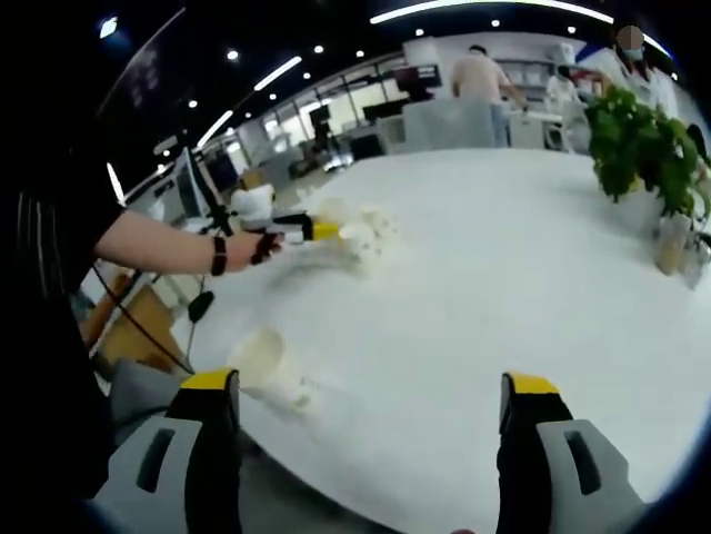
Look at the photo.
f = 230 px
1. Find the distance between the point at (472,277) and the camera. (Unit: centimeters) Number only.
33.1
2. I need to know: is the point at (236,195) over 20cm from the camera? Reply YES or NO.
YES
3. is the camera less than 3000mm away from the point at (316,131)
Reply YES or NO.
NO
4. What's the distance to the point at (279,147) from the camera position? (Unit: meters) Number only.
5.270
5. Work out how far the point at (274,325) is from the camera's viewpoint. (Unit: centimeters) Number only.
38.0
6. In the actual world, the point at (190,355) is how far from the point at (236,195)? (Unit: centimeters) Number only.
34.9
